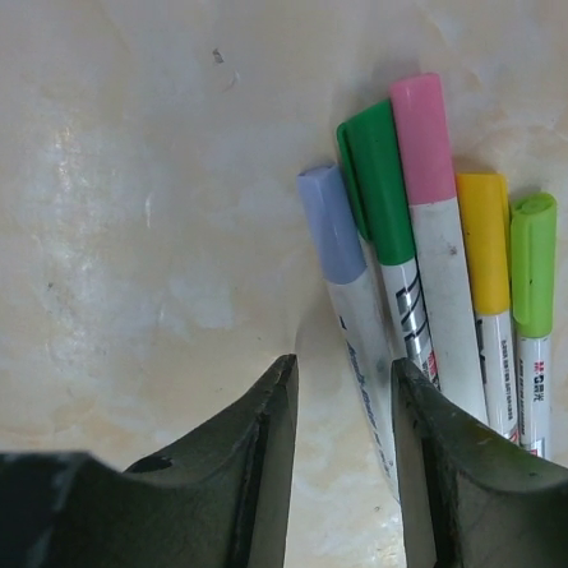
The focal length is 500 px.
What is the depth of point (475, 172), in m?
0.137
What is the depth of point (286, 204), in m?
0.137
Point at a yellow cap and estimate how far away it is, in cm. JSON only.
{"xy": [483, 192], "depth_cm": 12.9}
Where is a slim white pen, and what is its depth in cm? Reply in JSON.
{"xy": [350, 281], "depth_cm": 13.6}
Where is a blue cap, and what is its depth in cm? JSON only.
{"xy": [321, 188], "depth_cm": 12.6}
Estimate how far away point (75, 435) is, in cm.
16.4
